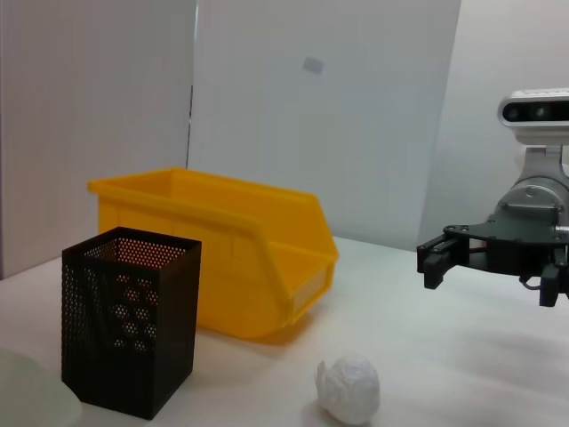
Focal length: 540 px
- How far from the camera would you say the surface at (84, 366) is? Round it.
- Estimated at 38 centimeters.
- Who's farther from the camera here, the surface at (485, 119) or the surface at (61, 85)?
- The surface at (485, 119) is the farther one.
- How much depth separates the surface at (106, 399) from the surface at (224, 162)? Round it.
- I'd say 54 centimeters.
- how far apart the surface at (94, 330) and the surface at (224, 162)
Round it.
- Estimated: 58 centimeters.
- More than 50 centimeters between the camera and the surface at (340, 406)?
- No
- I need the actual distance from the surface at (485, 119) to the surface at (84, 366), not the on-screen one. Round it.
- About 168 centimeters.
